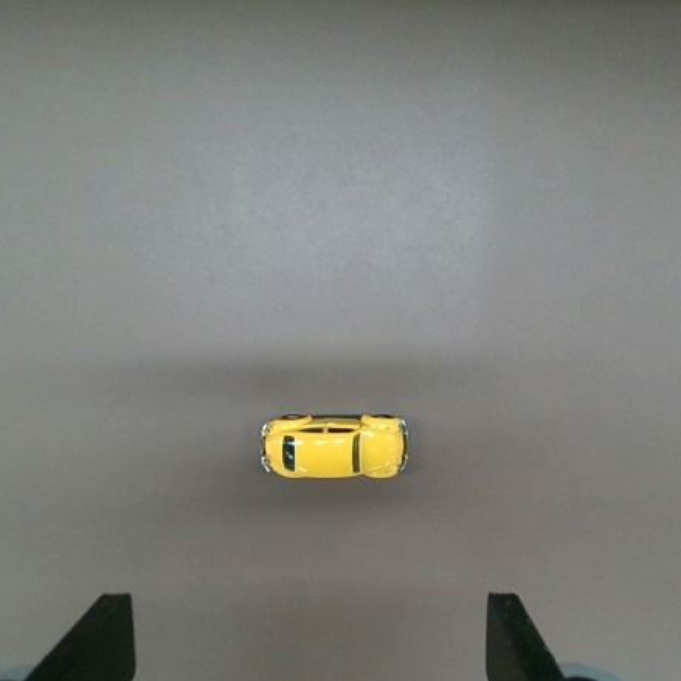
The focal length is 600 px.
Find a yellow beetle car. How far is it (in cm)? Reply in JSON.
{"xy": [324, 445], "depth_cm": 43.5}
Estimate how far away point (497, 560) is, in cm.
49.1
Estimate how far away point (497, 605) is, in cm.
14.9
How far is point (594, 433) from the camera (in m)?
0.476
